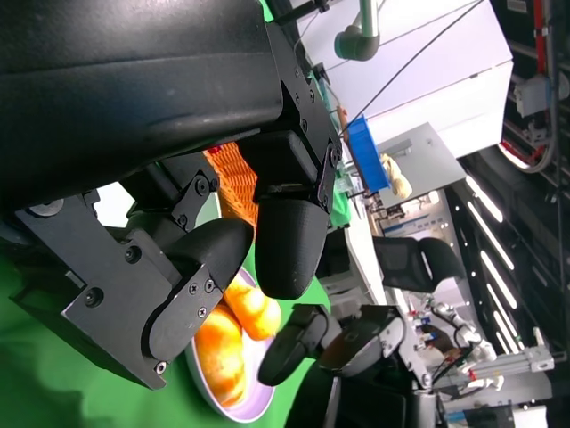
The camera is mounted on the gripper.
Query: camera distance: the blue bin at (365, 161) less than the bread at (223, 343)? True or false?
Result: False
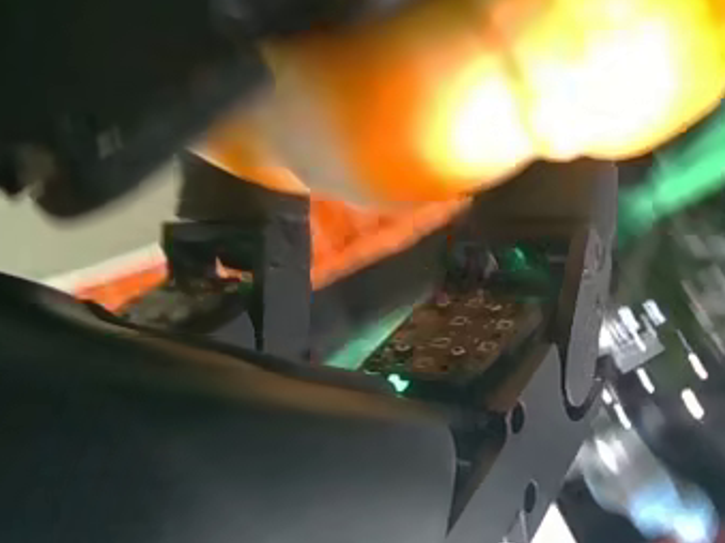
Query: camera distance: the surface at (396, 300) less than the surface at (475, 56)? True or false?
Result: False
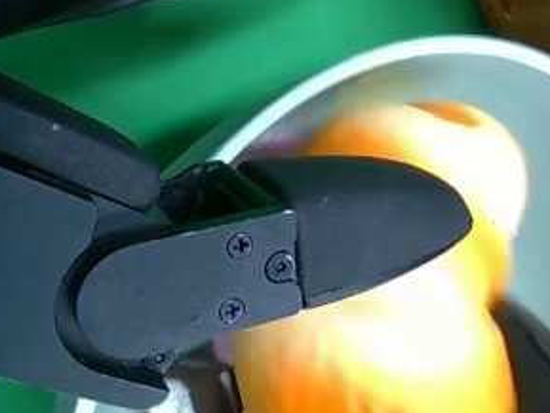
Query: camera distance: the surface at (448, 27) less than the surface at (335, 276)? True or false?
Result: False
